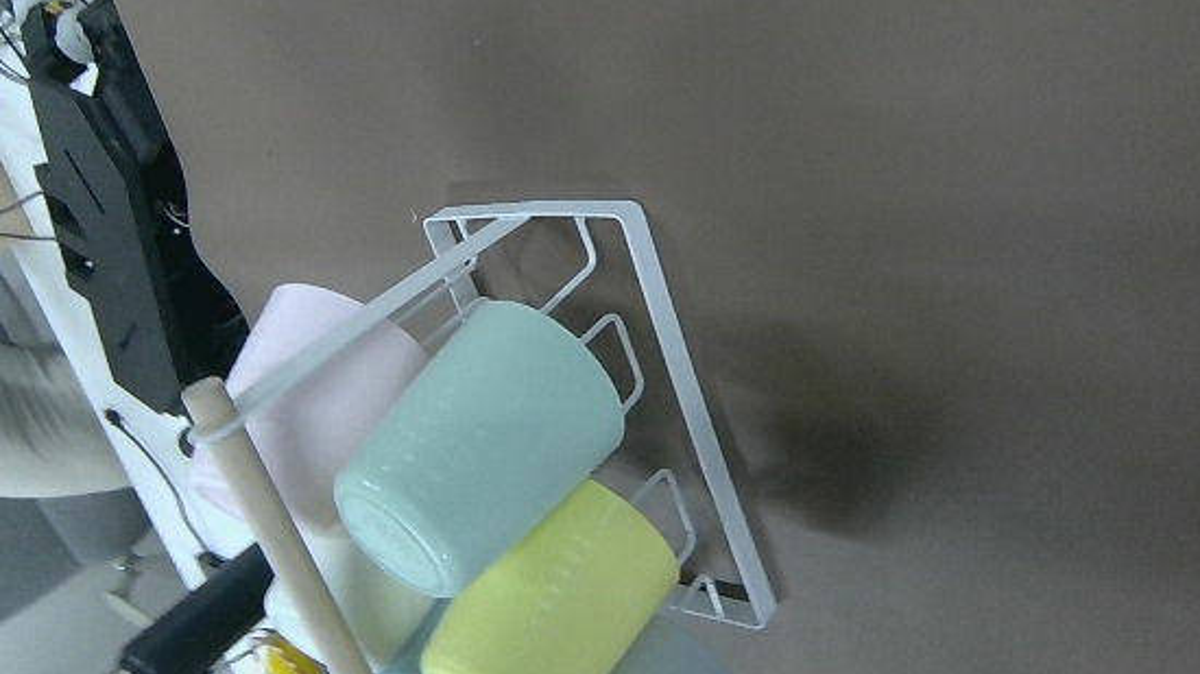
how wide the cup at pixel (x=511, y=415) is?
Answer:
6.4 cm.
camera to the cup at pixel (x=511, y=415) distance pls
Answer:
34.5 cm.
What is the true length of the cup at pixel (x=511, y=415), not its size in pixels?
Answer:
9.8 cm.
